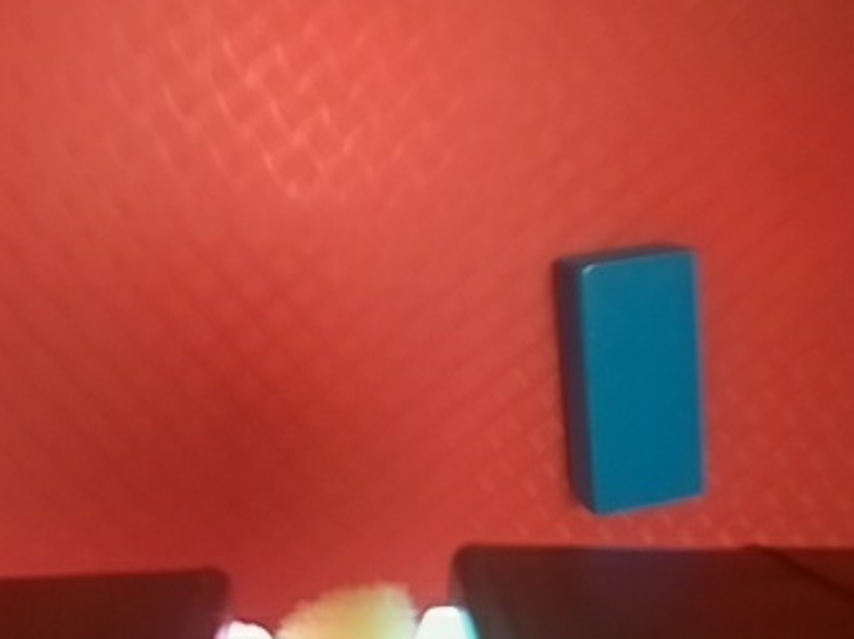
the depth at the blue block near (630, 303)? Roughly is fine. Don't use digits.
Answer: Seven inches
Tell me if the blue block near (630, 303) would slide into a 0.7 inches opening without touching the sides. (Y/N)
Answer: N
